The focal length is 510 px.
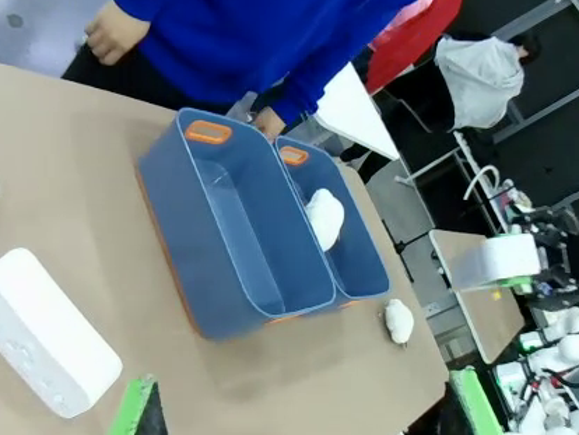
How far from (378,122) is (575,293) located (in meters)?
1.220

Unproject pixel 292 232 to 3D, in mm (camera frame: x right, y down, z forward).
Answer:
(5, 21, 713)

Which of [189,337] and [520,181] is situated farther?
[520,181]

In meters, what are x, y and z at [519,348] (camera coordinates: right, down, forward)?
(1.143, 0.642, 2.283)

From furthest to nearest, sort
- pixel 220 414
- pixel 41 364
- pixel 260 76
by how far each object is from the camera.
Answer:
pixel 260 76
pixel 220 414
pixel 41 364

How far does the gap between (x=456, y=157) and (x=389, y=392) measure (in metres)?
4.146

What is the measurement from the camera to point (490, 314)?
2225 mm

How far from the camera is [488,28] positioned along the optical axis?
15.147 feet

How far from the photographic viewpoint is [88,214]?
1.726 ft

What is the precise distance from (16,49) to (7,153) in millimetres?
1517

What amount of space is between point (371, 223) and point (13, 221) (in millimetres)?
866

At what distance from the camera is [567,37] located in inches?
163.75

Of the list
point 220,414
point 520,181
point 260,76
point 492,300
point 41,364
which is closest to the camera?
point 41,364

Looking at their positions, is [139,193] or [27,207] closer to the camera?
[27,207]

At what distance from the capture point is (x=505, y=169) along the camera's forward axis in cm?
460.9

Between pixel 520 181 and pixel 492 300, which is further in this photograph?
pixel 520 181

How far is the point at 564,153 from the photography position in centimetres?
425.7

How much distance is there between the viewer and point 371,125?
5.435 feet

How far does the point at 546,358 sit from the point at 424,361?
1.383 m

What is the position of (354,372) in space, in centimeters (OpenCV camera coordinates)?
(10.6, 25.3, 79.7)

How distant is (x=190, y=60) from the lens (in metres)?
0.825

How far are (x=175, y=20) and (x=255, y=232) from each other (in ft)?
1.223

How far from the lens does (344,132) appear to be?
139.4cm
